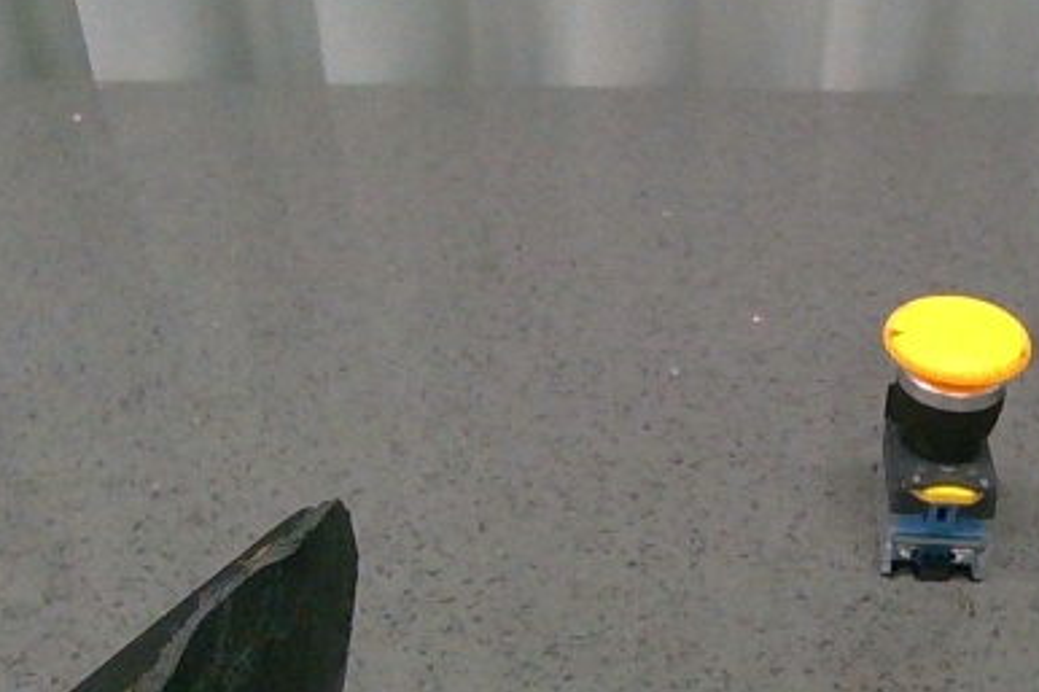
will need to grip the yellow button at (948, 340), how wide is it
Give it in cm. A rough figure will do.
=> 4 centimeters
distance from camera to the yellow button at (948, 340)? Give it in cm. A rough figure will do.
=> 28 centimeters
